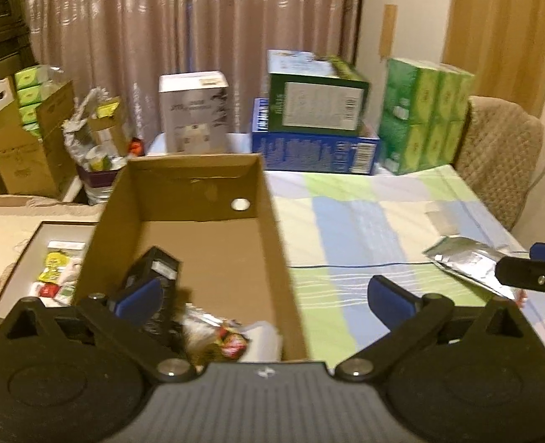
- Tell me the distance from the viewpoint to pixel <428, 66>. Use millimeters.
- I'd say 564 millimeters.
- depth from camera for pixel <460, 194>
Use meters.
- Around 0.658 meters.
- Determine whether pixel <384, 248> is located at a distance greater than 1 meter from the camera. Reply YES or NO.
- NO
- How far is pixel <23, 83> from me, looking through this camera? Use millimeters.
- The camera is 936 millimeters from pixel <23, 83>.
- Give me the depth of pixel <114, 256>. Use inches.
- 14.6 inches.
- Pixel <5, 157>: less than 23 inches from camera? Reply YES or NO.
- NO
